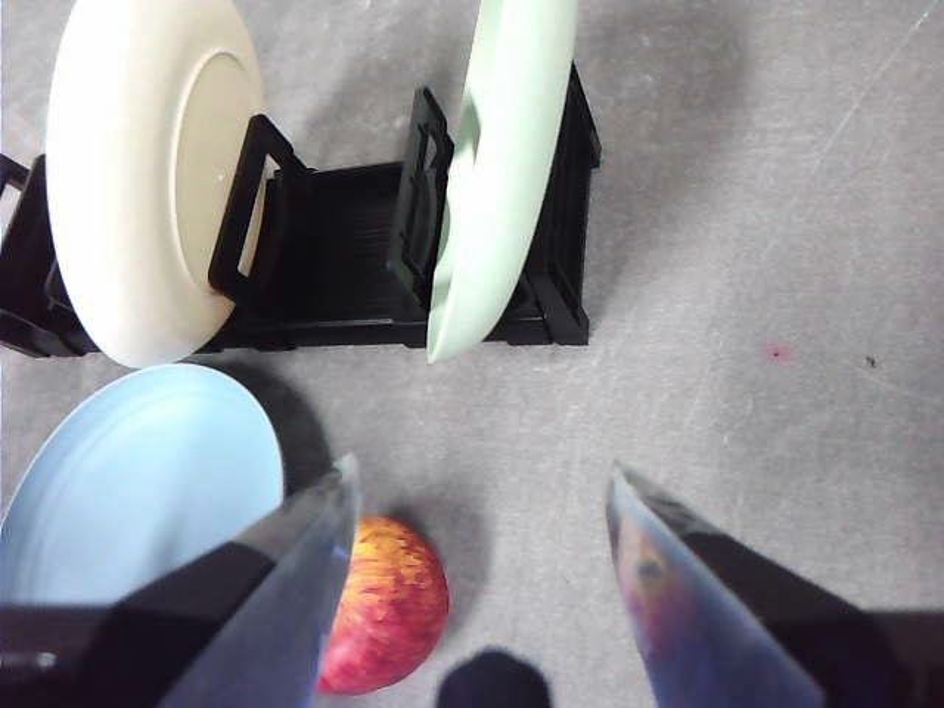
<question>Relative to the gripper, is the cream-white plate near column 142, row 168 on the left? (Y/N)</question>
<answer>Y</answer>
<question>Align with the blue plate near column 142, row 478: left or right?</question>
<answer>left</answer>
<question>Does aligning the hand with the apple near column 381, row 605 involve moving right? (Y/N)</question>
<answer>N</answer>
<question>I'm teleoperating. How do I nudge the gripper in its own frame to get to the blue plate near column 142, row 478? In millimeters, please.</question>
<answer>left: 203 mm; down: 143 mm; forward: 230 mm</answer>
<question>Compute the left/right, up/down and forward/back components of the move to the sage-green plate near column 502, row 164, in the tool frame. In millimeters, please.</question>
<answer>right: 6 mm; up: 53 mm; forward: 86 mm</answer>
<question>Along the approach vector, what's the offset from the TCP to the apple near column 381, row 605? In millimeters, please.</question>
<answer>90 mm</answer>
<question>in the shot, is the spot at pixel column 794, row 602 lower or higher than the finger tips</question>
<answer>lower</answer>
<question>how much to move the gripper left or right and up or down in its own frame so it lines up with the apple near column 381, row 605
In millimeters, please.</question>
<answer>left: 39 mm; down: 112 mm</answer>
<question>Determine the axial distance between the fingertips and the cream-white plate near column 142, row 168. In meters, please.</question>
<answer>0.151 m</answer>
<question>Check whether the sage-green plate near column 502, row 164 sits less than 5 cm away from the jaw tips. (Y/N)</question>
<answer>N</answer>
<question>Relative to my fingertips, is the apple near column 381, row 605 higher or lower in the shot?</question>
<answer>lower</answer>
